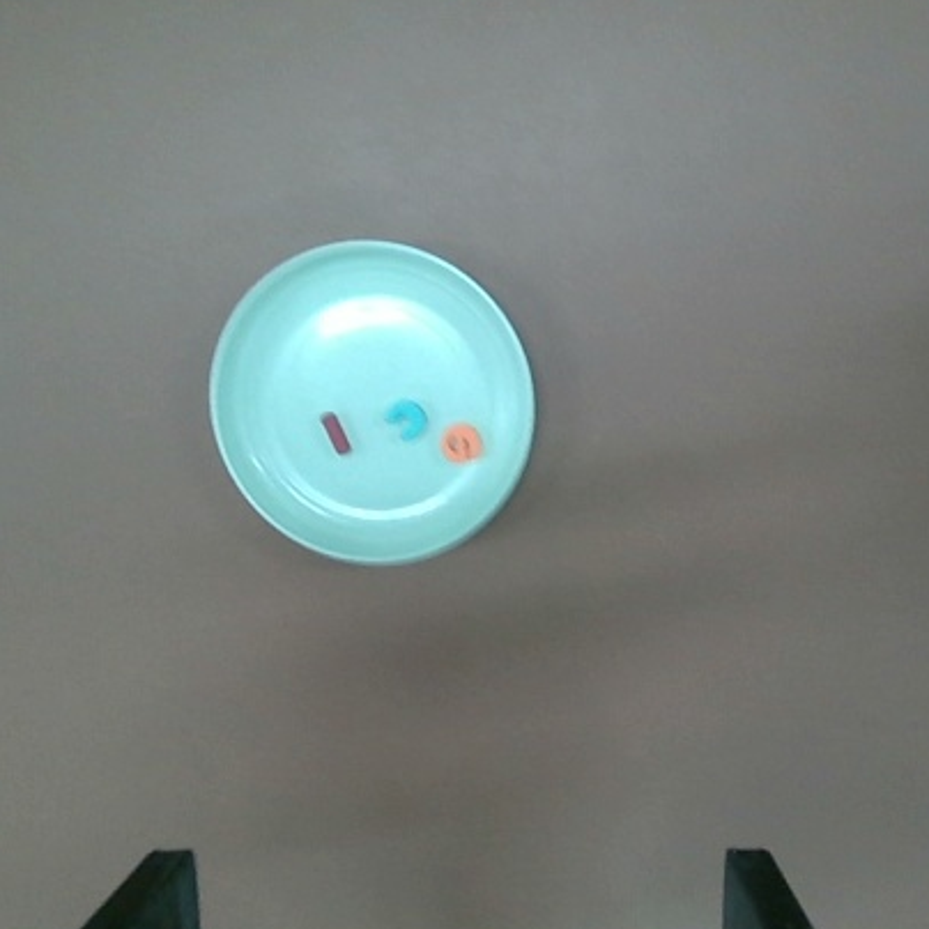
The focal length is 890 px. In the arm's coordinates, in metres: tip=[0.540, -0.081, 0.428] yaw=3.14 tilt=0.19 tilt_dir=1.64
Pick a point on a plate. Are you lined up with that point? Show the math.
Plate: at (371, 382)
Where the gripper would land: (493, 447)
Gap right in the image ≈ -0.075 m
Gap up in the image ≈ 0.042 m
Image right, in the arm's axes = (cos(yaw), sin(yaw)) = (cos(3.14), sin(3.14)) = (-1.000, 0.002)
Image up, in the arm's axes = (-sin(yaw), cos(yaw)) = (-0.002, -1.000)
Move = gap right * image right + gap up * image up = -0.075 * (-1.000, 0.002) + 0.042 * (-0.002, -1.000) = (0.075, -0.042) m
Target = tip + move = (0.540, -0.081) + (0.075, -0.042) = (0.615, -0.123) m
Distance to move = sqrt(0.075^2 + (-0.042)^2) = 0.086 m
Lined up (within 0.02 m)? 0.086 >= 0.02, so no
